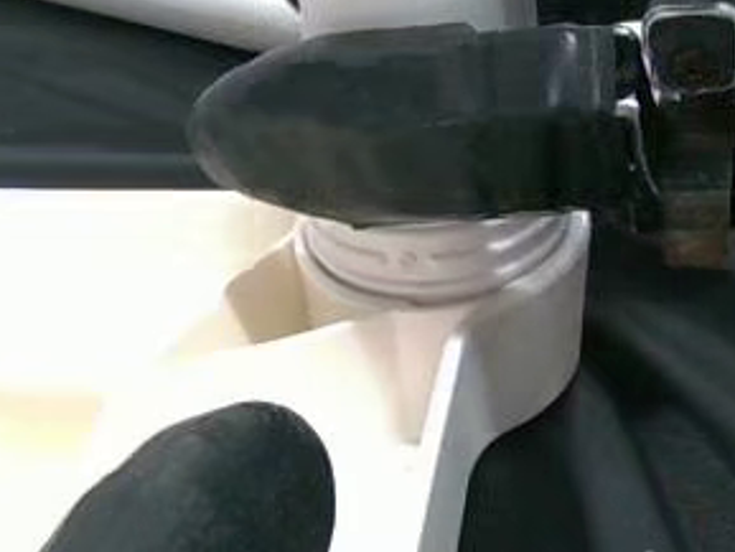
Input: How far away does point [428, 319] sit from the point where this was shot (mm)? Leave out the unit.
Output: 173
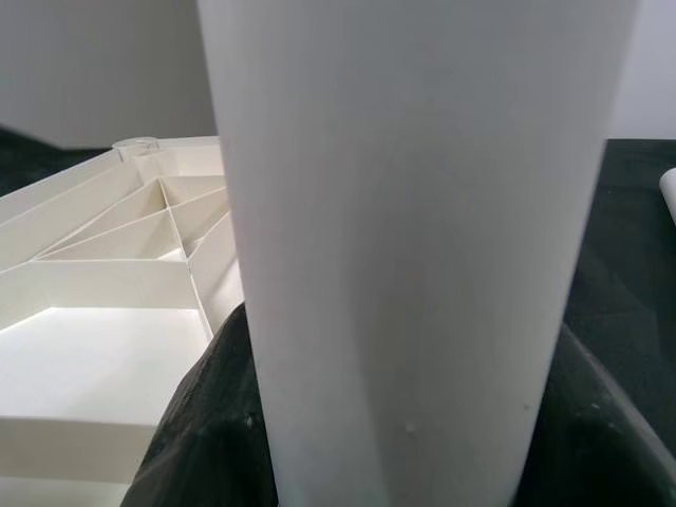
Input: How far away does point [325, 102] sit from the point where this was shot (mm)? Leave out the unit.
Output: 47
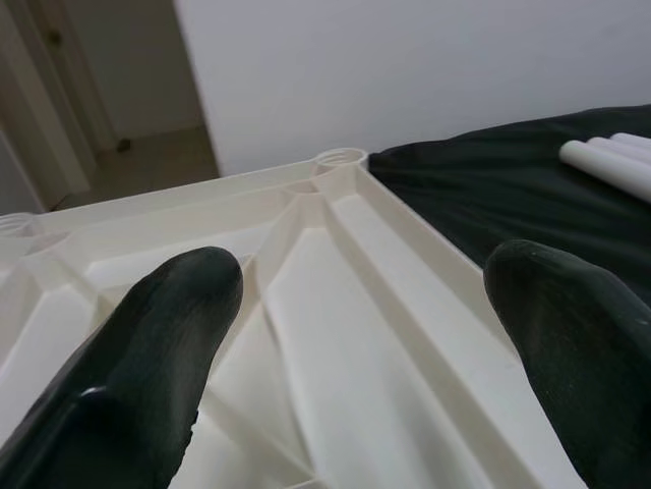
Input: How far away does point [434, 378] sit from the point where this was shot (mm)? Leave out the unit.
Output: 201
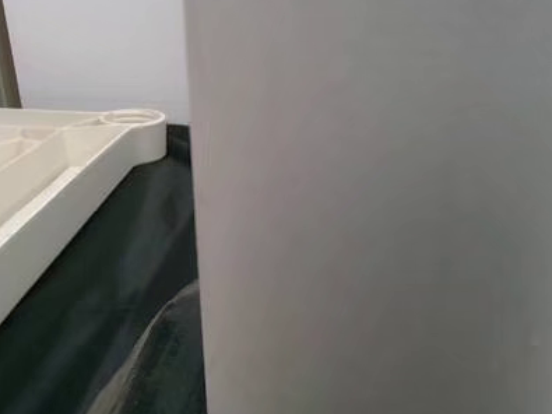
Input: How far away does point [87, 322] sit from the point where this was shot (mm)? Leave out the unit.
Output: 258
